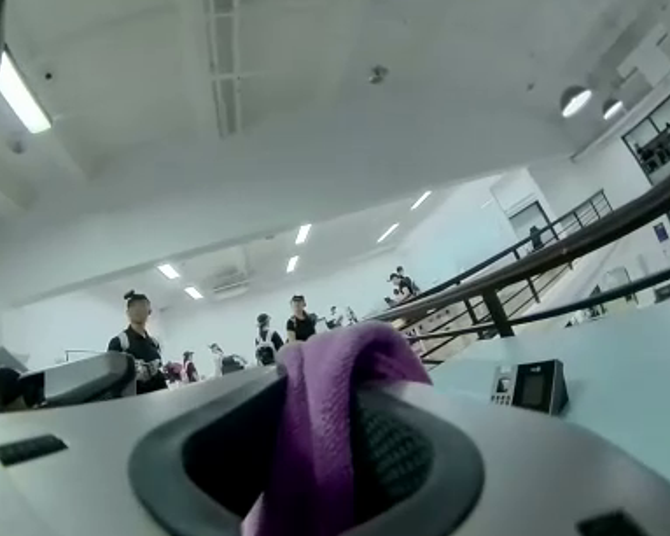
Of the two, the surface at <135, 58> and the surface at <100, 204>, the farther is the surface at <100, 204>.
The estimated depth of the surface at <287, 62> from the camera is 2.0 m.
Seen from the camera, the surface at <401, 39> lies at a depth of 2.1 m.
